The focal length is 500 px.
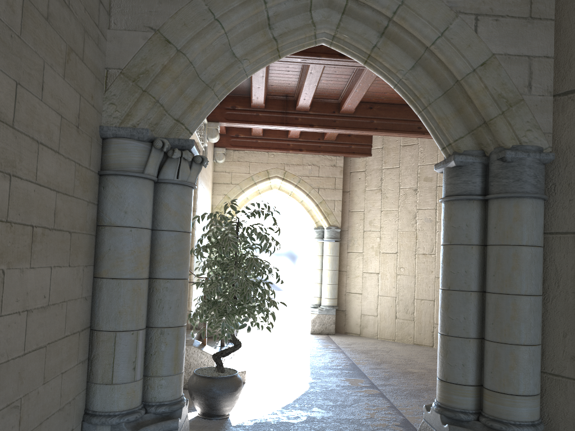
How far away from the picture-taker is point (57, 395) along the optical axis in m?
1.88

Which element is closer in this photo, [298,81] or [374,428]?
[374,428]

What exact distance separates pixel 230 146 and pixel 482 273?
19.8 ft

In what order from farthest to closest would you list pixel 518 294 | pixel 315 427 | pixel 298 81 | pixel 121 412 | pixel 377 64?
pixel 298 81
pixel 315 427
pixel 377 64
pixel 518 294
pixel 121 412

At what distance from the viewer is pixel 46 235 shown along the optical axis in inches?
67.5

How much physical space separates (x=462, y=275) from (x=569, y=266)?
0.48 meters

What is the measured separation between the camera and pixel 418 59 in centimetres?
250

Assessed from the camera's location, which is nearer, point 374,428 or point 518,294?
point 518,294

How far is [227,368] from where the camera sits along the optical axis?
381 cm

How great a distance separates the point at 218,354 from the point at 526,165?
2466 millimetres

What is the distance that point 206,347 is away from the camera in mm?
4504

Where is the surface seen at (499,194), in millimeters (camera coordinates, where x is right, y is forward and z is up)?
(1017, 2386, 212)

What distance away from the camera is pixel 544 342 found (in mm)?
2437

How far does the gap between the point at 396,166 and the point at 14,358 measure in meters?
6.97

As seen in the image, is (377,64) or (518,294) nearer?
(518,294)

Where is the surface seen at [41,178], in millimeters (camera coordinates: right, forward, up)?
(-817, 1653, 201)

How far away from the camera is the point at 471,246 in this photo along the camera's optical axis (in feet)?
8.16

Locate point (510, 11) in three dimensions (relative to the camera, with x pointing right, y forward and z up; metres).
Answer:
(1.08, 2.41, 1.10)

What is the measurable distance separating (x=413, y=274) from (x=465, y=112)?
527cm

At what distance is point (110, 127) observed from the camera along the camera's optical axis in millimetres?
2226

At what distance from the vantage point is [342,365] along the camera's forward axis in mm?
5722

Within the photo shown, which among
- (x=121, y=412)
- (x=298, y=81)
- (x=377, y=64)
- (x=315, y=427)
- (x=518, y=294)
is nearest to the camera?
(x=121, y=412)

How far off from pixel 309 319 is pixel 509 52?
20.7 feet
